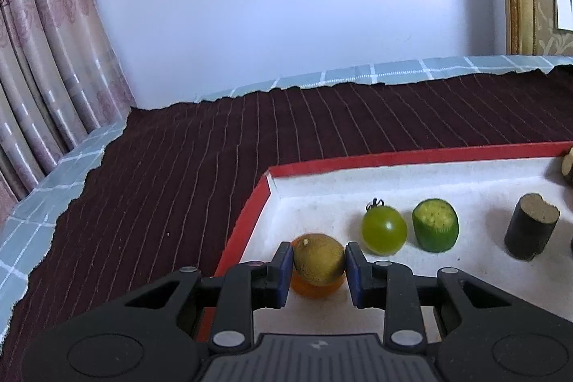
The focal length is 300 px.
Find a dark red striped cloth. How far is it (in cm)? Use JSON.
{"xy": [169, 189], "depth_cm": 33.0}
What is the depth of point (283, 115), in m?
0.41
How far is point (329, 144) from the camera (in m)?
0.33
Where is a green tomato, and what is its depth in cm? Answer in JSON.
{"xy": [383, 224], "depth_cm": 19.2}
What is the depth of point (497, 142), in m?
0.28
